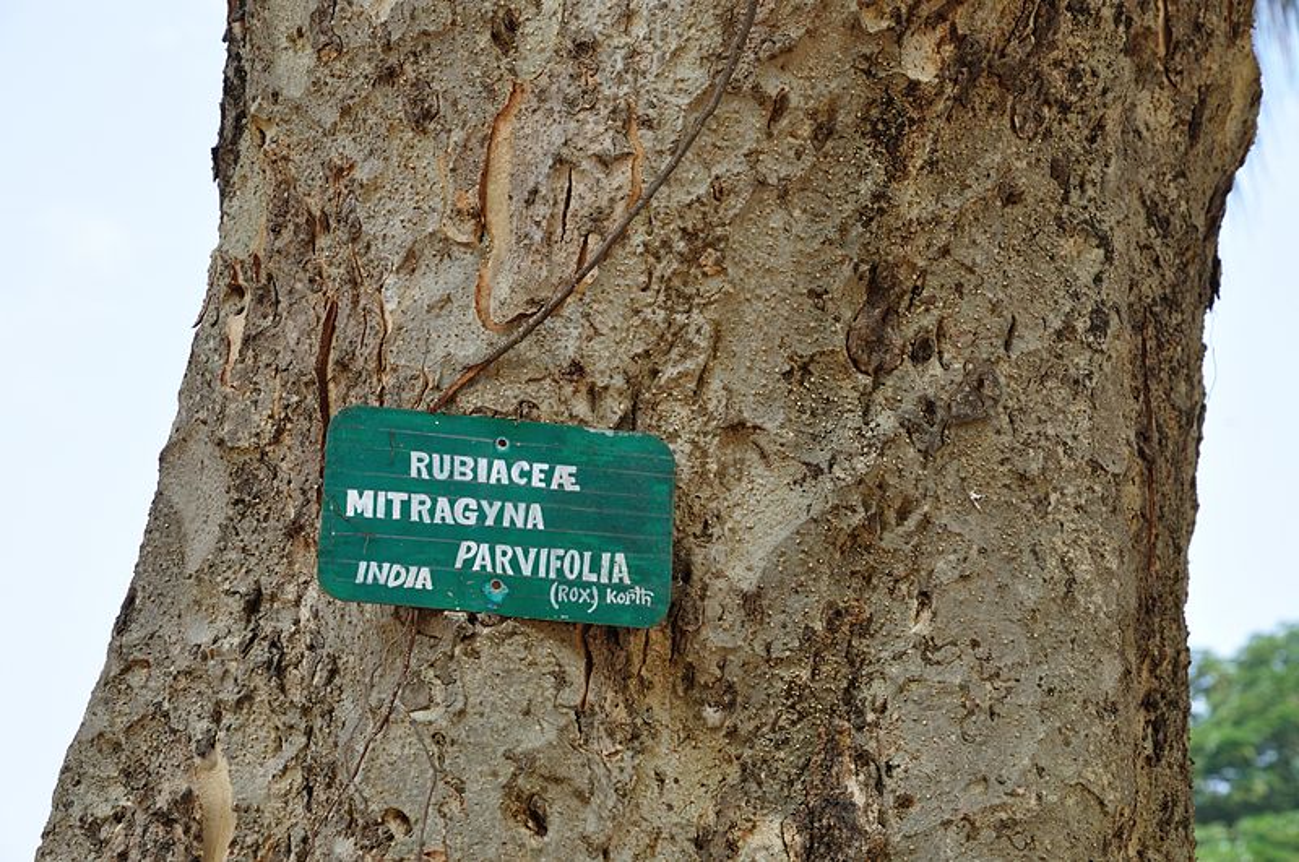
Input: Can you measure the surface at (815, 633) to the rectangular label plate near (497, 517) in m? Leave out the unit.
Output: 0.25
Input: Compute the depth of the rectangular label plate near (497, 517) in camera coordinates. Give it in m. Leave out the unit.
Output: 1.77
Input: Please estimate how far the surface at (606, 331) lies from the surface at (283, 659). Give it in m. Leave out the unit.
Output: 0.35
